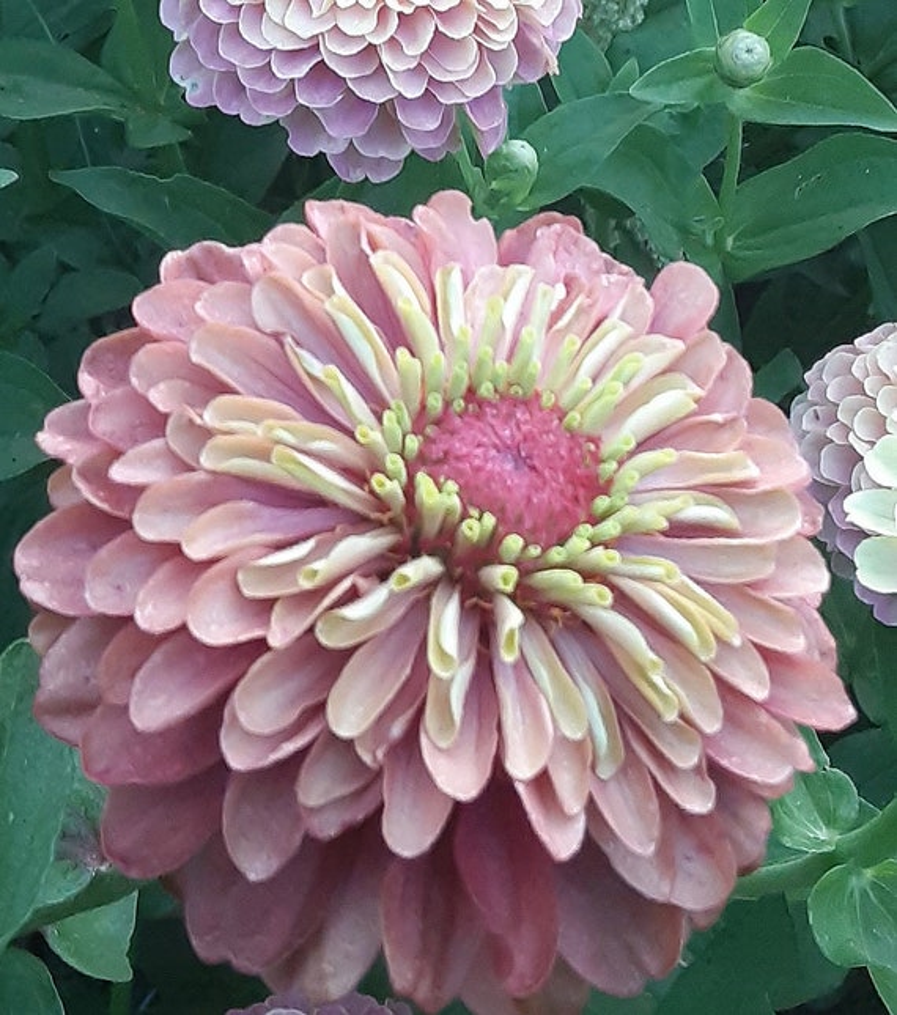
- Who's closer to the camera, the flower center seen at (515, 466) or the green stem seen at (730, 166)?
- Of the two, the flower center seen at (515, 466) and the green stem seen at (730, 166), the one nearest the camera is the flower center.
- Compute the depth of the pink petal seen at (509, 888) in camera coordinates.
- From the lens, the pink petal seen at (509, 888) is about 226 millimeters away.
- How far does the ring of yellow florets seen at (469, 531) lie from the point of view of this shot?
- From the lens, the ring of yellow florets seen at (469, 531) is about 235 millimeters away.
